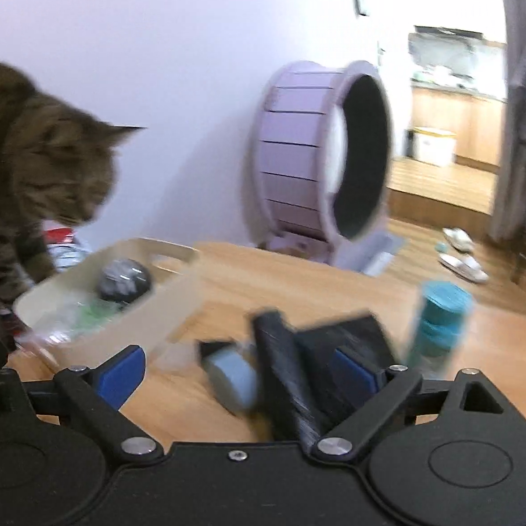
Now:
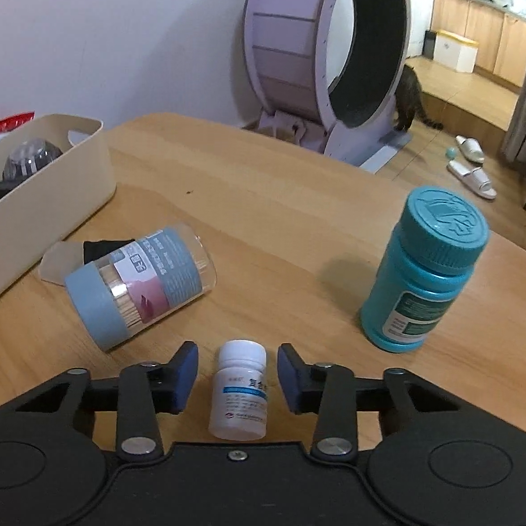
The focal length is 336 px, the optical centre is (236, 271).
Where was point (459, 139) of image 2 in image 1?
[447, 231]
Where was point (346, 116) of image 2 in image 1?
[345, 229]
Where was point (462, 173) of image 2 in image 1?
[453, 264]
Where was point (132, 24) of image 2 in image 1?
[159, 151]
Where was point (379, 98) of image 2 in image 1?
[373, 208]
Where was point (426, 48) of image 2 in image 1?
[409, 149]
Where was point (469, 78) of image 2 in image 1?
[450, 170]
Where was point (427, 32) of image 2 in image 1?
[408, 132]
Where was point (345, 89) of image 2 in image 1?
[343, 204]
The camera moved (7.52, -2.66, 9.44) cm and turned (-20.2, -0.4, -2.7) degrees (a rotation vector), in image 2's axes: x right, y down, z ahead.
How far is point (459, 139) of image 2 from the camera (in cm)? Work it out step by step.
Same point in image 1: (447, 231)
Lens distortion: too large to triangulate
Depth by eye ~ 136.4 cm
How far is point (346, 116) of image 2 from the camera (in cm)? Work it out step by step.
Same point in image 1: (345, 229)
Lens distortion: too large to triangulate
Depth by eye ~ 120.0 cm
